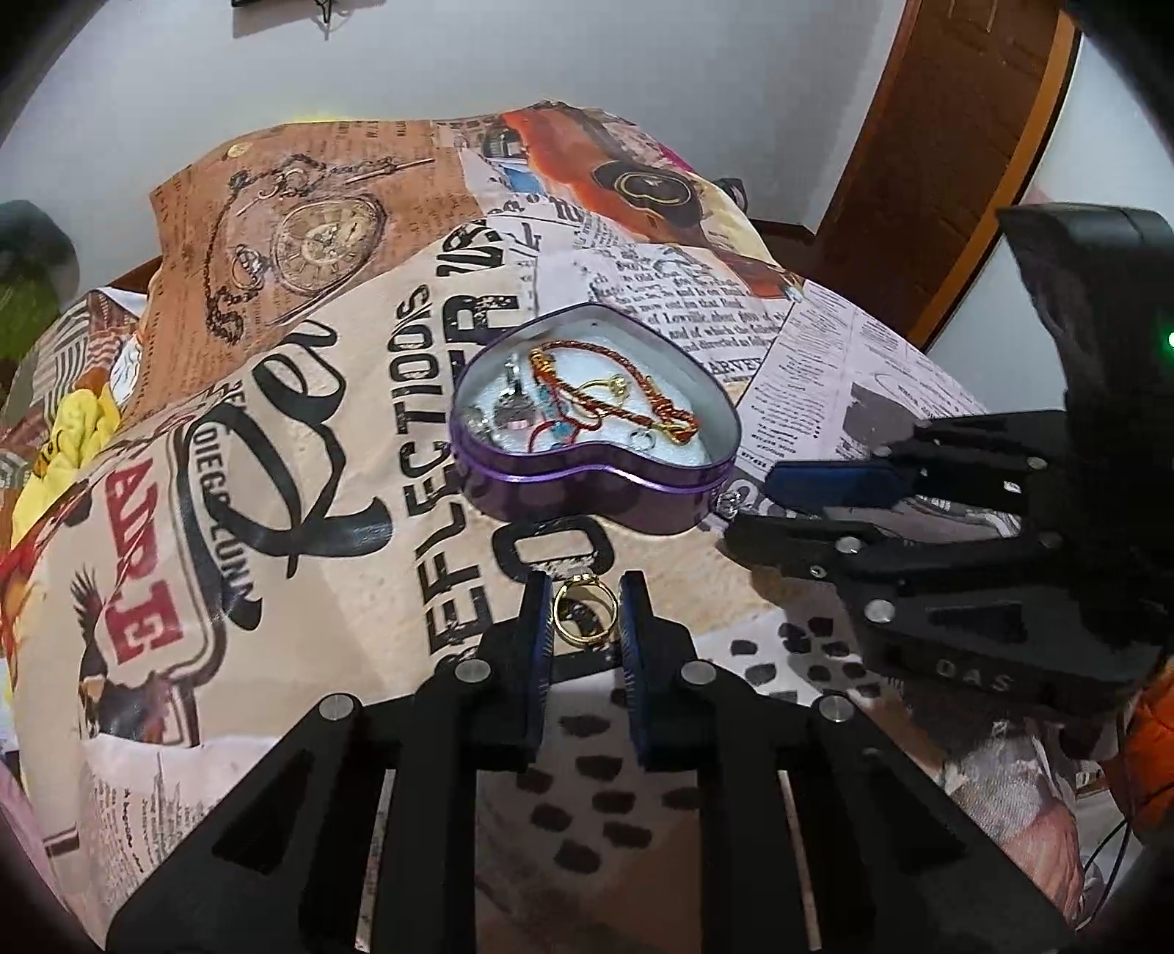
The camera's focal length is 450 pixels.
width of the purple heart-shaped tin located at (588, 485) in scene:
10.2 cm
